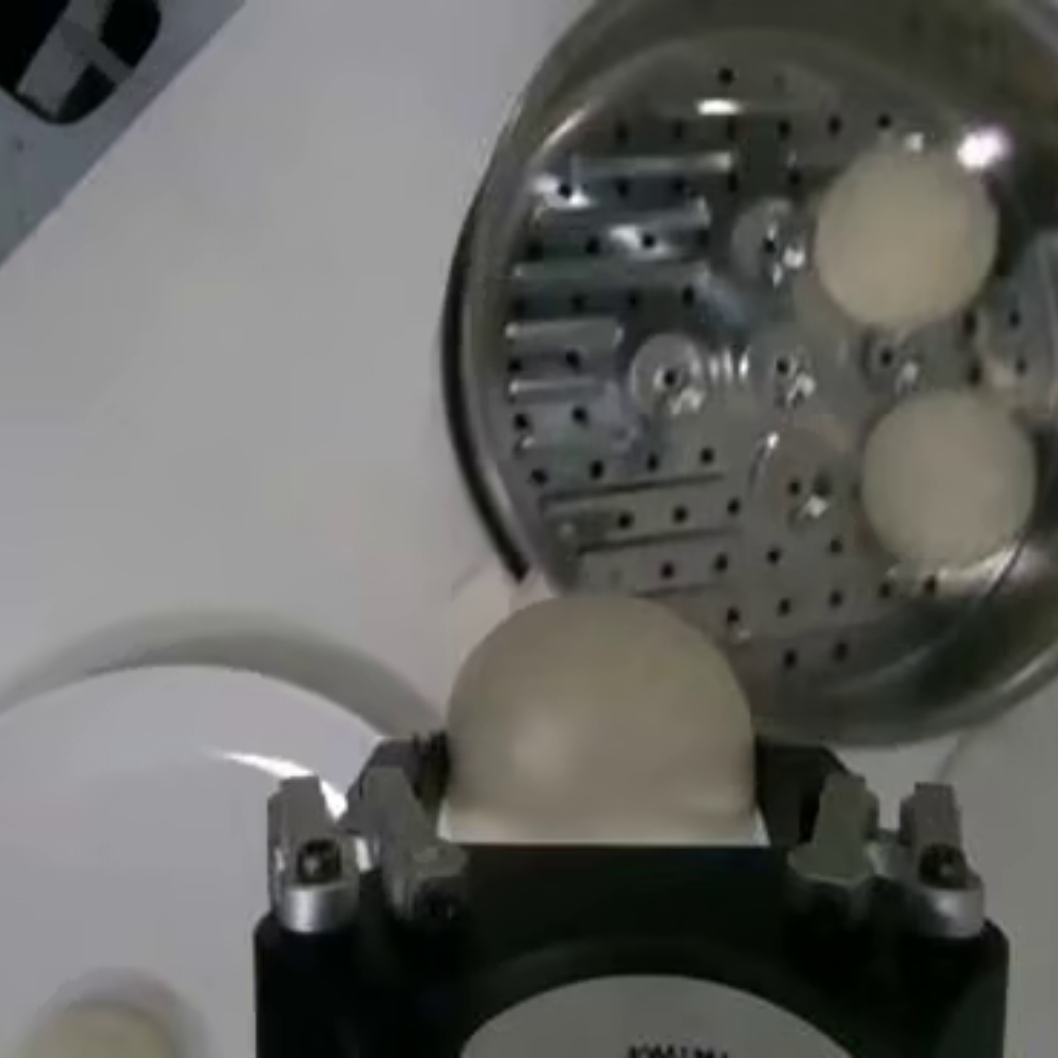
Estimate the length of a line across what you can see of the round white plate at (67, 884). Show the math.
Physical span ~ 17.3 cm
Edge pixels: (106, 677), (106, 999)
Span in the image = 999 - 677 = 322 px
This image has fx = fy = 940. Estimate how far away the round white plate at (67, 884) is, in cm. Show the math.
Distance = focal length * physical span / span in the image = 940 * 17.3 / 322 = 50.5 cm
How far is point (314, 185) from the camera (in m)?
0.513
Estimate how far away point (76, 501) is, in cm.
48.9
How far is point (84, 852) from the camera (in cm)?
48.4
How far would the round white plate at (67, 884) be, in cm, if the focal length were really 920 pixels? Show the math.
Distance = focal length * physical span / span in the image = 920 * 17.3 / 322 = 49.4 cm
